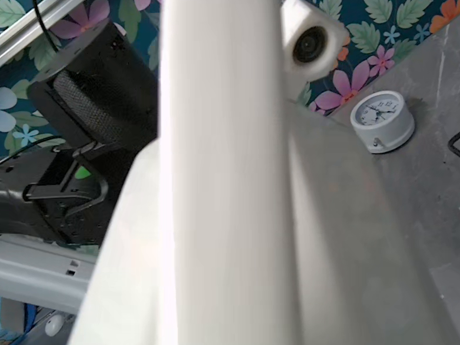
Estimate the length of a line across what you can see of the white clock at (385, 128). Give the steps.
Physical size ~ 9.1 cm
Edge pixels: (369, 95), (395, 148)
Apparent size = sqrt((395 - 369)**2 + (148 - 95)**2) = 59 px
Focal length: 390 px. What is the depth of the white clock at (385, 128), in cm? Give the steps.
Depth = focal length * physical size / apparent size = 390 * 9.1 / 59 = 60.2 cm
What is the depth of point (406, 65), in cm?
69.1
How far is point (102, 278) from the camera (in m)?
0.074
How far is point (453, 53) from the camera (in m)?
0.647
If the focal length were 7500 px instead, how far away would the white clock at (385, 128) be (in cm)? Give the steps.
Depth = focal length * physical size / apparent size = 7500 * 9.1 / 59 = 1156.8 cm
